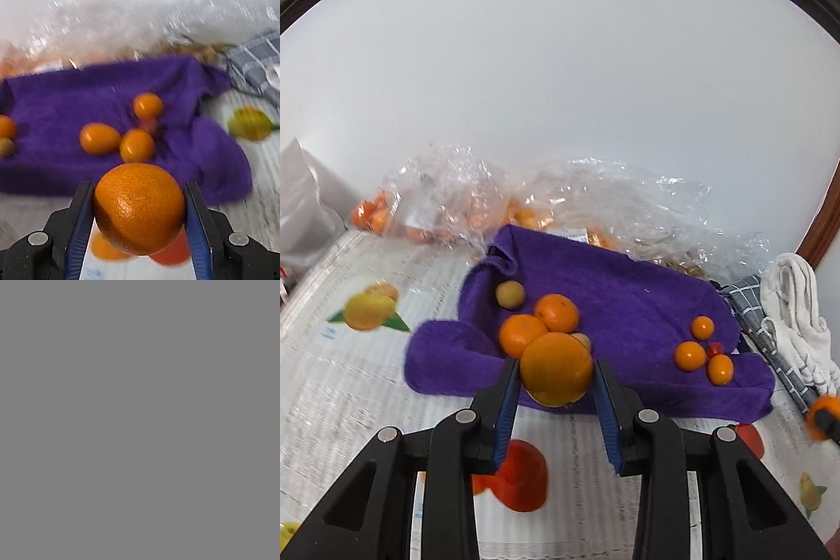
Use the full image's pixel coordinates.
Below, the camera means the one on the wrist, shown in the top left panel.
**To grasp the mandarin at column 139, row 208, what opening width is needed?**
37 millimeters

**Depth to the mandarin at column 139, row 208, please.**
97 millimeters from the camera.

